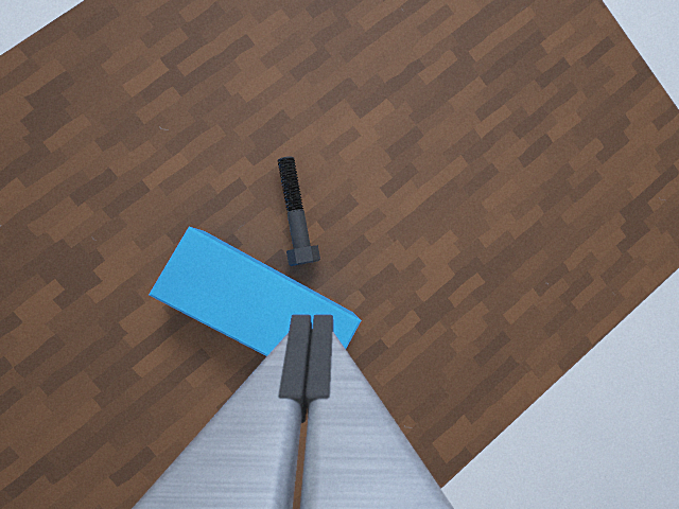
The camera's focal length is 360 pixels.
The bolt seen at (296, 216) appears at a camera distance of 234 millimeters.
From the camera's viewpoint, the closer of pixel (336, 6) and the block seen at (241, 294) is the block seen at (241, 294).
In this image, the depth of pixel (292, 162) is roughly 236 millimeters.
